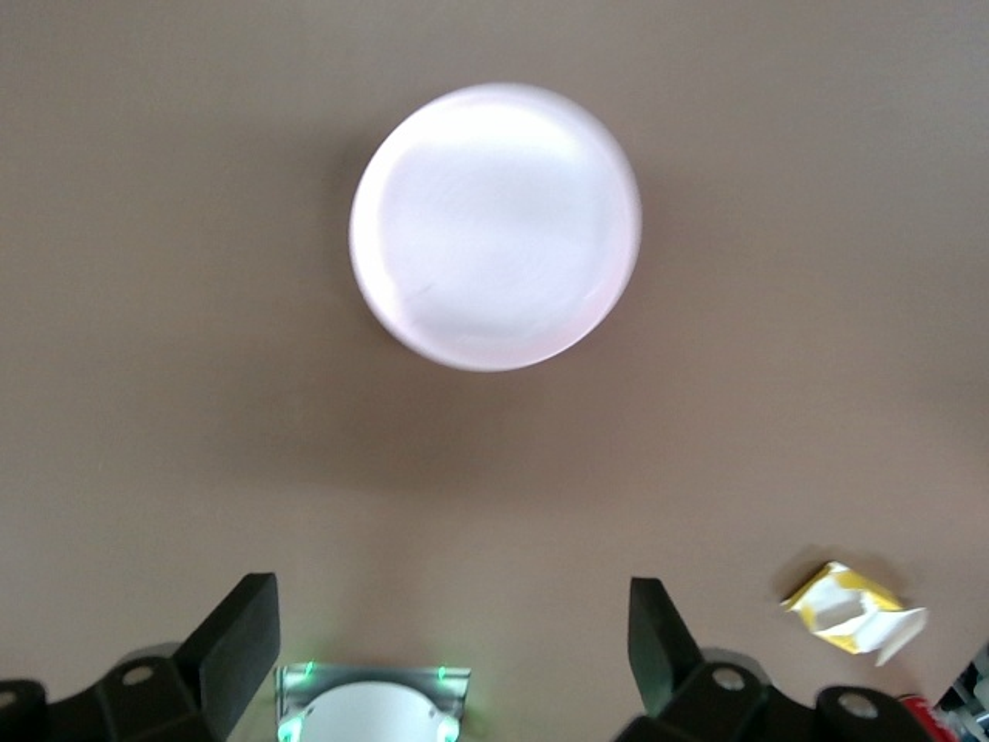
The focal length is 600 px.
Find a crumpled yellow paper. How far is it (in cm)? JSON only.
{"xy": [850, 606], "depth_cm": 57.9}
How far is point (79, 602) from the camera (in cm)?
52.4
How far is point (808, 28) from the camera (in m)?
0.362
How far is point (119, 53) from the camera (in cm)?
34.0
